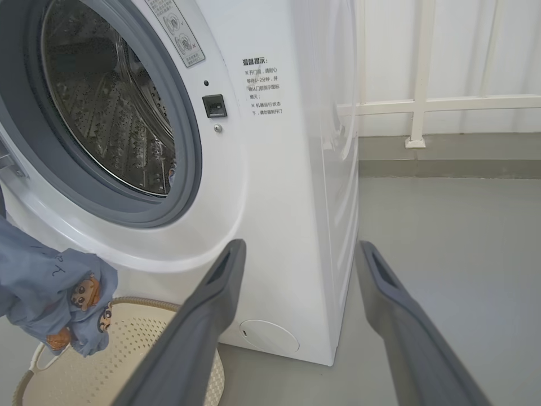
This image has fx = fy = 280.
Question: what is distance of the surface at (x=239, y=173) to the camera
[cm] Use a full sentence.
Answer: Relative to the camera, the surface at (x=239, y=173) sits at a depth of 30.8 centimetres.

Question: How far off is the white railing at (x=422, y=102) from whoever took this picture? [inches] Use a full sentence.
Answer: From the lens, the white railing at (x=422, y=102) is about 34.4 inches away.

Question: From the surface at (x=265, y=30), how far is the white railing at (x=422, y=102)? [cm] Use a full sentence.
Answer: Measured in 3D, the distance from the surface at (x=265, y=30) to the white railing at (x=422, y=102) is 86.6 centimetres.

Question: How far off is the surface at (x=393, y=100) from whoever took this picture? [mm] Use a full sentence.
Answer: Along the camera's viewing axis, the surface at (x=393, y=100) is 918 millimetres out.

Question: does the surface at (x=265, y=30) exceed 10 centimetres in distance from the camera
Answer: Yep

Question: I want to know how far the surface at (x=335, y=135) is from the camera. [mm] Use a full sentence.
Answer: The camera is separated from the surface at (x=335, y=135) by 349 millimetres.

